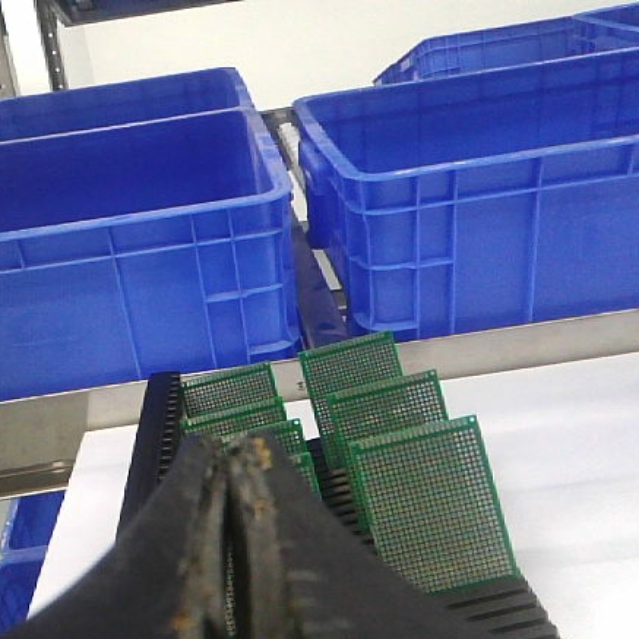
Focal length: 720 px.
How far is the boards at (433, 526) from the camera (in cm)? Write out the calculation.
Real span ≈ 7.5 cm
Opposite edges: (406, 427), (450, 588)
Span in pixels = √((450 - 406)² + (588 - 427)²) = 167 px
Depth = focal length · real span / span in pixels = 720 · 7.5 / 167 = 32.3 cm
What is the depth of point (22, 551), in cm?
101.1
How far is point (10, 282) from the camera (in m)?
0.557
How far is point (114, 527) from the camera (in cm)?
46.9
